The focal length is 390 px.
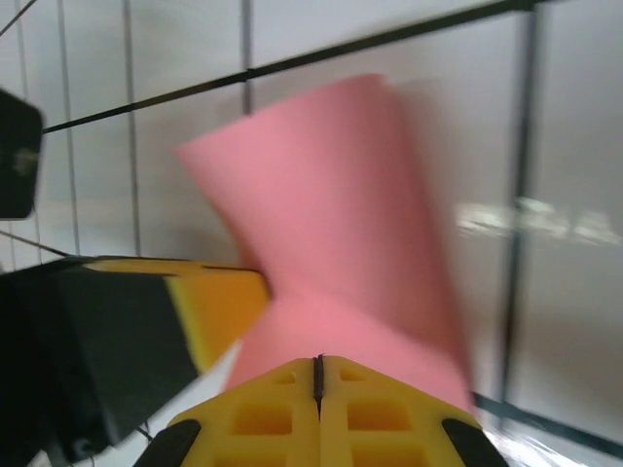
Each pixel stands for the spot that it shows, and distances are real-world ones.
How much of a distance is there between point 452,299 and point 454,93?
0.055 meters

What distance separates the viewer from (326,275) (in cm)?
13.0

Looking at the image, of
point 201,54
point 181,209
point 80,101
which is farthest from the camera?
point 80,101

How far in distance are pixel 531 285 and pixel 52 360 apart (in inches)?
5.51

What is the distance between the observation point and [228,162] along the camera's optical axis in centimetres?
15.7

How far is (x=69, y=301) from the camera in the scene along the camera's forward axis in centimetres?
11.5

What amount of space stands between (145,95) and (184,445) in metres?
0.192

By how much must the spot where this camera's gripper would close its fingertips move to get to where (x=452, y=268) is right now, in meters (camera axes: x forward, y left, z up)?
(0.012, -0.036, 0.026)

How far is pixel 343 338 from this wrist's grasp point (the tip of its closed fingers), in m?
0.038

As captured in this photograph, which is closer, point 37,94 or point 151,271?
point 151,271

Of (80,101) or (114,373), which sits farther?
(80,101)

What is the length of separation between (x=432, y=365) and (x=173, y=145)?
6.02 inches

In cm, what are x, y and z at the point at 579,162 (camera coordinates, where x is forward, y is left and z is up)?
(8.4, -5.9, 1.6)

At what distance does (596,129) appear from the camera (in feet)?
0.267

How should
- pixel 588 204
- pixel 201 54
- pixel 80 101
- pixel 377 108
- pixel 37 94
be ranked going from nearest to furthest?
pixel 588 204 → pixel 377 108 → pixel 201 54 → pixel 80 101 → pixel 37 94

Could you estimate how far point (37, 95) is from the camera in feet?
1.042

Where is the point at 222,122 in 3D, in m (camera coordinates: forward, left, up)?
(0.163, 0.038, 0.049)

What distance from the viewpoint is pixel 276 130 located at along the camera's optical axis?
0.454 feet

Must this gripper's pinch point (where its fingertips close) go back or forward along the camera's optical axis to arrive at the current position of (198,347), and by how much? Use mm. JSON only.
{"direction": "forward", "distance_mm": 32}

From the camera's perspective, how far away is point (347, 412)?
0.225 ft

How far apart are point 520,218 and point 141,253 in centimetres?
19.8

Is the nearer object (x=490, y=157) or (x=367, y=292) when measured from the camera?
(x=490, y=157)

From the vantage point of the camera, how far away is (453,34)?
0.098m

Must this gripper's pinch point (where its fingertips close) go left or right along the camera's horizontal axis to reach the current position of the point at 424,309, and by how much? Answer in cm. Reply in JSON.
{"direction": "right", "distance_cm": 3.1}

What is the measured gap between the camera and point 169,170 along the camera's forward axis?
19.4cm

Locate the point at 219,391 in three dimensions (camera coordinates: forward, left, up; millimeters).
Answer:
(185, 44, -74)
